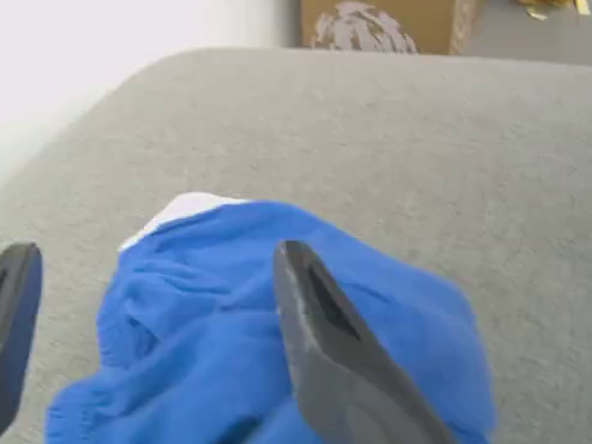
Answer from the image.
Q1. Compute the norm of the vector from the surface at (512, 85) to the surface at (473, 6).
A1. 81.5 centimeters

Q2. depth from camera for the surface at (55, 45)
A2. 57.7 centimeters

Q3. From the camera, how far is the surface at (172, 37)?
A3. 76.7 centimeters

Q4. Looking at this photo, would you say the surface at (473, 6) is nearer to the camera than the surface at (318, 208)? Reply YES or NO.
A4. NO

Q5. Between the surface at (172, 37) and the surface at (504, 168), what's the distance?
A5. 52.0 centimeters

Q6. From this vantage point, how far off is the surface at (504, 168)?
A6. 39.4 centimeters

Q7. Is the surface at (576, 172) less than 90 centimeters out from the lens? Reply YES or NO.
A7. YES

